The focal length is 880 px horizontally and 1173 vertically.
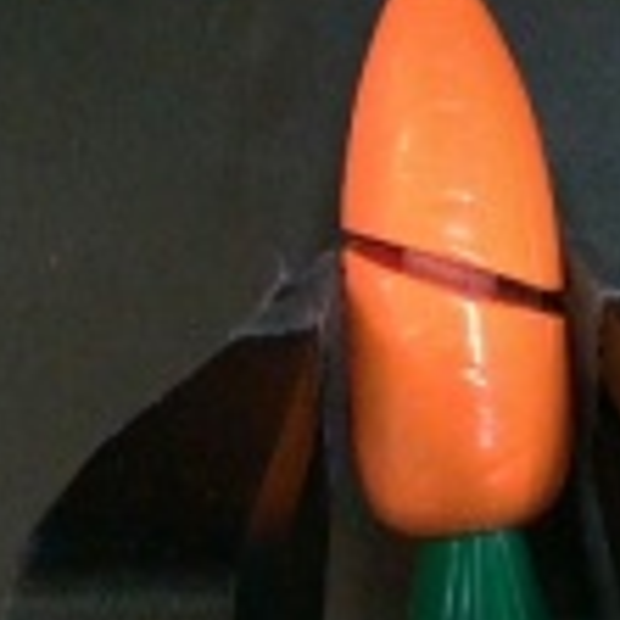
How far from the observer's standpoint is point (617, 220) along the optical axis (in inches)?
6.15

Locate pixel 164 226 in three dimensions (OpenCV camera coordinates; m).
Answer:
(-0.029, -0.013, 0.181)

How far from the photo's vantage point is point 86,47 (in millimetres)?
193

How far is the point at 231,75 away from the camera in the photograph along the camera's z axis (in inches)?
7.19

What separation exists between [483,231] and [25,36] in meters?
0.120

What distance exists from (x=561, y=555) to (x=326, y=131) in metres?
0.075

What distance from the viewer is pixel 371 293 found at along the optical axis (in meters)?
0.130

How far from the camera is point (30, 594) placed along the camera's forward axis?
0.076m

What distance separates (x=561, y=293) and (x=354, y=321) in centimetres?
3.1

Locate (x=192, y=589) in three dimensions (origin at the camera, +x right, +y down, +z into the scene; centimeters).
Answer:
(-0.9, 1.7, 7.5)

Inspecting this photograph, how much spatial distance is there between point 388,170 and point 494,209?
1.7 centimetres

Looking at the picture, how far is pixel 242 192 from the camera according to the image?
177 mm

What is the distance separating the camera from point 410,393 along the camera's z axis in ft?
0.409

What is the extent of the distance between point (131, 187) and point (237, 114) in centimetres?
2.4

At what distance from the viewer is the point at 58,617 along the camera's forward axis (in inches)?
2.97

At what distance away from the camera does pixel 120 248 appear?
183 millimetres

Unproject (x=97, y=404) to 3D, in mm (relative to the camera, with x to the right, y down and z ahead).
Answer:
(-40, 13, 178)
